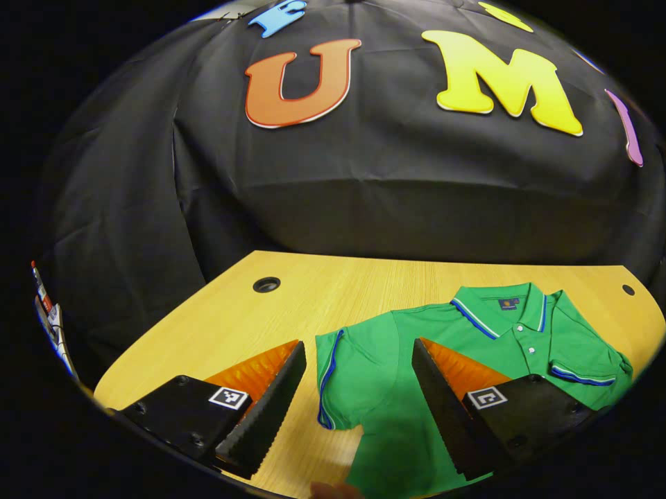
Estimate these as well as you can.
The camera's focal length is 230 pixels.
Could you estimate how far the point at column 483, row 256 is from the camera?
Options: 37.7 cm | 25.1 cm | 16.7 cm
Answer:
37.7 cm
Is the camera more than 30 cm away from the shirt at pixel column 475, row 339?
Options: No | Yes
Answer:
No
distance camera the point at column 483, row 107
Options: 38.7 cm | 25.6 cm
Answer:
25.6 cm
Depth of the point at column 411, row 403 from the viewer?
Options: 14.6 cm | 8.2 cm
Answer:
14.6 cm
